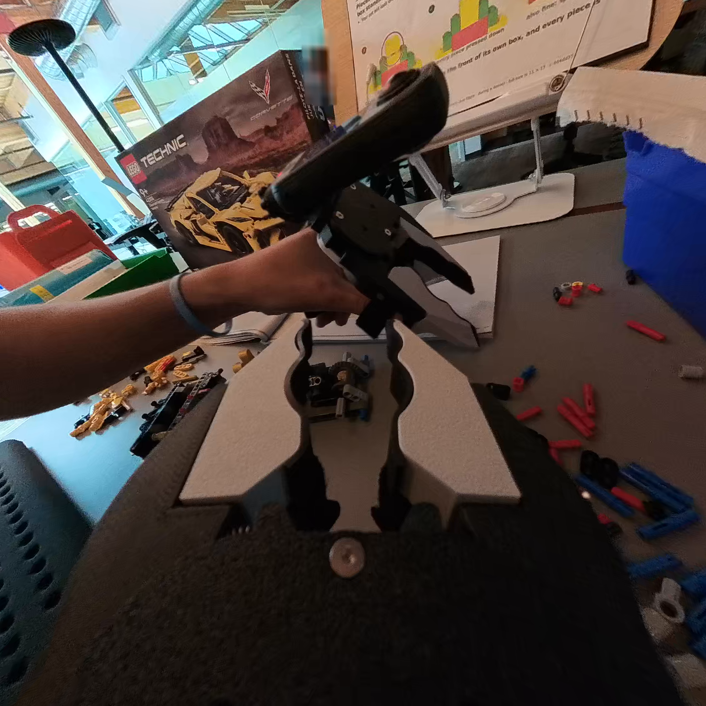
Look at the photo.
**Question:** How far does the spot at pixel (439, 363) lie from the point of view of this shot?
**Answer:** Around 10.2 cm

**Question:** Which one is more in the foreground, the spot at pixel (178, 446) or the spot at pixel (473, 217)?
**Answer:** The spot at pixel (178, 446)

**Question:** Would you say the spot at pixel (679, 384) lies more than 10 cm from where the camera is? True or false?
**Answer:** True

